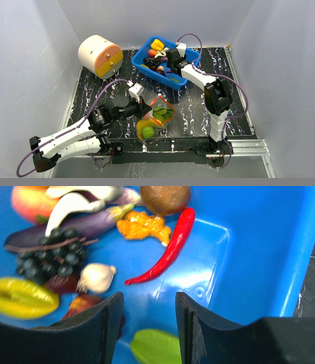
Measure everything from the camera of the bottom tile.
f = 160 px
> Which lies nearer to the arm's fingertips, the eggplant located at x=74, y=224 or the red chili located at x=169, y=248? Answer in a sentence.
Of the eggplant located at x=74, y=224 and the red chili located at x=169, y=248, the one the claw is nearest to is the red chili.
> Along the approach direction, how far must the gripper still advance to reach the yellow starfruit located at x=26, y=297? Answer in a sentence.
The fingertips would draw even with the yellow starfruit located at x=26, y=297 after a forward move of 1.9in.
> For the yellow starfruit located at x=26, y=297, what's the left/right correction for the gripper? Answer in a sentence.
Laterally, the yellow starfruit located at x=26, y=297 lies away from the gripper tips by 7.3in to the left.
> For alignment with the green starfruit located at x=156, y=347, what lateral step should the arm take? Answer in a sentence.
For the fingers to line up with the green starfruit located at x=156, y=347, the hand should shift 0.2in to the right.
